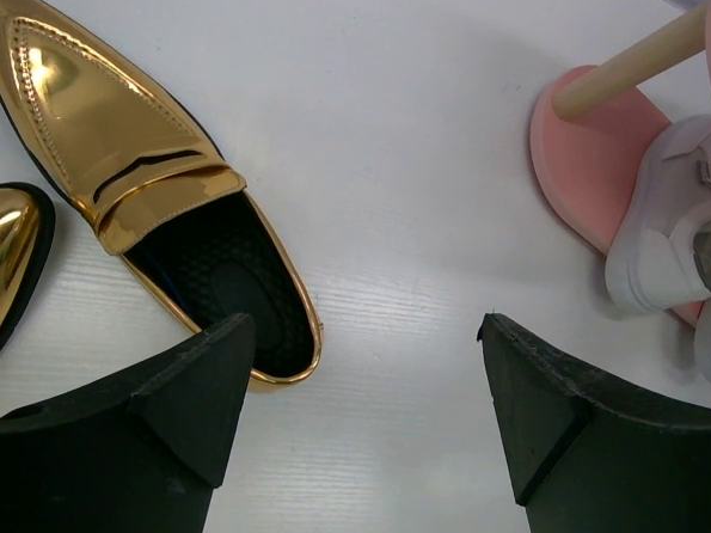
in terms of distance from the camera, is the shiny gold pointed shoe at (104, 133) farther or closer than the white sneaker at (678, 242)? Closer
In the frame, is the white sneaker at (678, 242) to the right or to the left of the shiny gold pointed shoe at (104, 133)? Right
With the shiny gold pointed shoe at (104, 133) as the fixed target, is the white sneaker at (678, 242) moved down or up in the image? Up
